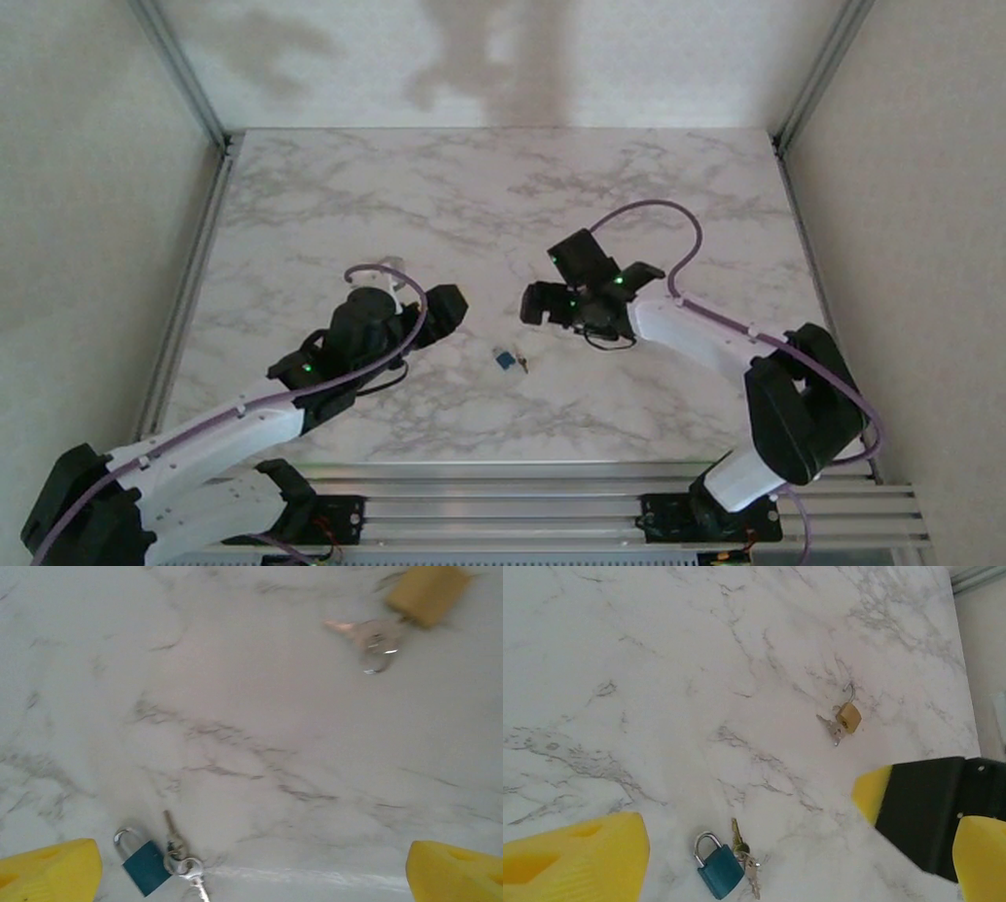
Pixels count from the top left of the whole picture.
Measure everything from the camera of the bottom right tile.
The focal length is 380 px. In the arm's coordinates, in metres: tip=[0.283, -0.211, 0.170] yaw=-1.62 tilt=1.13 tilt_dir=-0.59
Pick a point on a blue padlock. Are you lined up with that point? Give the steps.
Blue padlock: pixel (719, 866)
Spot straight below the gripper: (577, 846)
Gap right in the image ≈ 0.083 m
Gap up in the image ≈ -0.008 m
Image right, in the arm's axes = (cos(yaw), sin(yaw)) = (cos(-1.62), sin(-1.62)) = (-0.049, -0.999)
Image up, in the arm's axes = (-sin(yaw), cos(yaw)) = (0.999, -0.049)
Move = gap right · image right + gap up · image up = 0.083 · (-0.049, -0.999) + (-0.008) · (0.999, -0.049) = (-0.012, -0.083) m
Goal = tip + move = (0.283, -0.211) + (-0.012, -0.083) = (0.271, -0.294) m
Distance to move = √((-0.012)² + (-0.083)²) = 0.084 m
Lined up (within 0.02 m)? 0.084 ≥ 0.02, so no
